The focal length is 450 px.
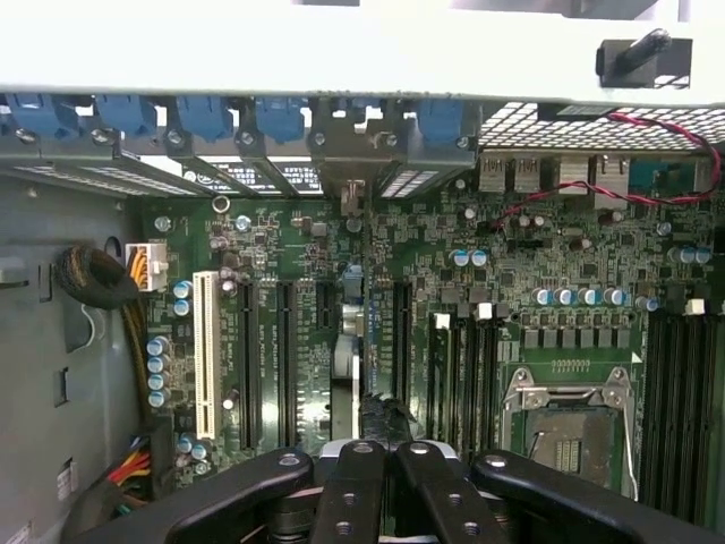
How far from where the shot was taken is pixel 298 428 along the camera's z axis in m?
0.243

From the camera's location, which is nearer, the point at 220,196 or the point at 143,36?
the point at 143,36

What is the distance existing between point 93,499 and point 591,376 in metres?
0.252

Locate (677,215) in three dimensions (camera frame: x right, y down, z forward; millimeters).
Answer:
(176, -34, 245)

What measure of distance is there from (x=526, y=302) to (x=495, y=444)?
0.267ft

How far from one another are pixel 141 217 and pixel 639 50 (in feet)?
0.738

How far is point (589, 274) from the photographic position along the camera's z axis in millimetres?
244

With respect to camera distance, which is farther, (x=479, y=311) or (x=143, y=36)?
(x=479, y=311)

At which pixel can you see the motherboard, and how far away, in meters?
[453, 283], 0.241 meters

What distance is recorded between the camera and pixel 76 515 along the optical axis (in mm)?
179

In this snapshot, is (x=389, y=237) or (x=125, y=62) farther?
(x=389, y=237)

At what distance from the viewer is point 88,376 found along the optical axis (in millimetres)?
197

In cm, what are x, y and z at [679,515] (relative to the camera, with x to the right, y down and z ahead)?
(18.4, 13.8, 25.5)

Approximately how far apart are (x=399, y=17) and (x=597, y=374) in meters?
0.231

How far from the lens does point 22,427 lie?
0.156 m

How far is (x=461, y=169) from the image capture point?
0.449ft

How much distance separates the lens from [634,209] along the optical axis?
24.2 centimetres

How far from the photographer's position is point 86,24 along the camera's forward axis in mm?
82

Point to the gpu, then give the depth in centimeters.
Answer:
(348, 340), 17.8 centimeters
